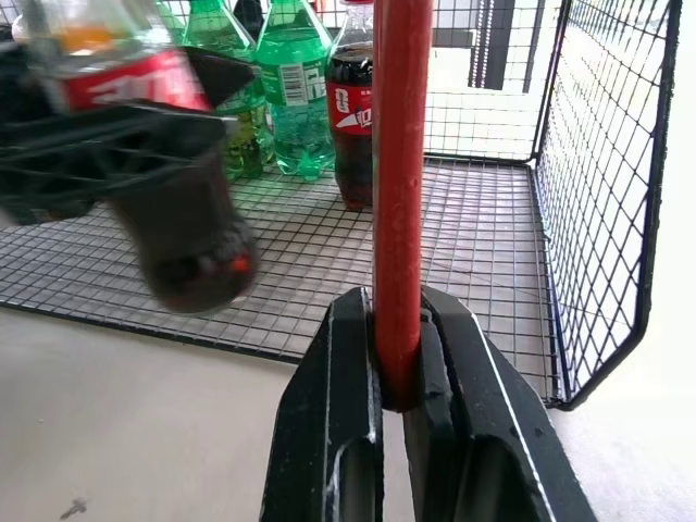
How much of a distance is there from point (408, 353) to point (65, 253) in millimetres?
318

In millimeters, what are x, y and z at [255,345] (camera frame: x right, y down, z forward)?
(-46, 44, 225)

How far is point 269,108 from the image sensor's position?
33.8 cm

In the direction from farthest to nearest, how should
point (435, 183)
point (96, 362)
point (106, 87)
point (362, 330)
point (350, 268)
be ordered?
point (435, 183)
point (350, 268)
point (96, 362)
point (106, 87)
point (362, 330)

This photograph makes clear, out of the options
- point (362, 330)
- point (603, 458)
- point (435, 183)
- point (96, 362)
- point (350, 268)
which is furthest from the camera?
point (435, 183)

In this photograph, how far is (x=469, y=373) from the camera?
0.066 m

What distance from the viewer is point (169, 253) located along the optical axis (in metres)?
0.165

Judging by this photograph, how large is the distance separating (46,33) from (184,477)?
0.549 feet

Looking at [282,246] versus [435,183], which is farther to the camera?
[435,183]

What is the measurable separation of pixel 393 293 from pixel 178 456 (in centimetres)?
15.8

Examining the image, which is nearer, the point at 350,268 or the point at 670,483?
the point at 670,483

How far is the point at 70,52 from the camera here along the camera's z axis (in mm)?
135

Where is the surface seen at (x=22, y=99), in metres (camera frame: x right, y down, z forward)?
(-0.110, -0.056, 0.147)

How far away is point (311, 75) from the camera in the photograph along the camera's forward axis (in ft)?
1.019

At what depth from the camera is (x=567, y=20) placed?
0.289 meters

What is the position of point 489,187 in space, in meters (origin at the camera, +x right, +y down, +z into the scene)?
(0.121, -0.060, 0.352)

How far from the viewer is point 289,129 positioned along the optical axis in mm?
341

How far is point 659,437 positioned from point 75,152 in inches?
9.24

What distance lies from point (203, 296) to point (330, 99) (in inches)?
6.43

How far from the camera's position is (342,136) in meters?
0.285

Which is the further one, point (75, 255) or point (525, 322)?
point (75, 255)

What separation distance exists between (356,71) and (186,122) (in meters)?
0.161

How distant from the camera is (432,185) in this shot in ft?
1.177
